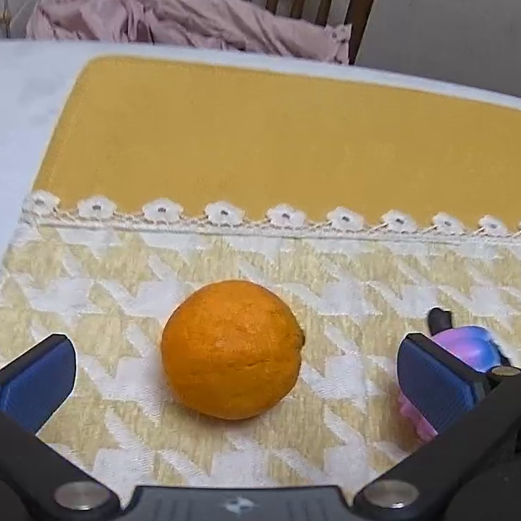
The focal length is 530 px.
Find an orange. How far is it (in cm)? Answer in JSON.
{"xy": [233, 348], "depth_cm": 18.0}
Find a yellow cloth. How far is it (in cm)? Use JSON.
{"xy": [354, 146], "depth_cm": 36.3}
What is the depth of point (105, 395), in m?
0.21
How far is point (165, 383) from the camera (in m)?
0.21
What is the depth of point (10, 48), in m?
0.42
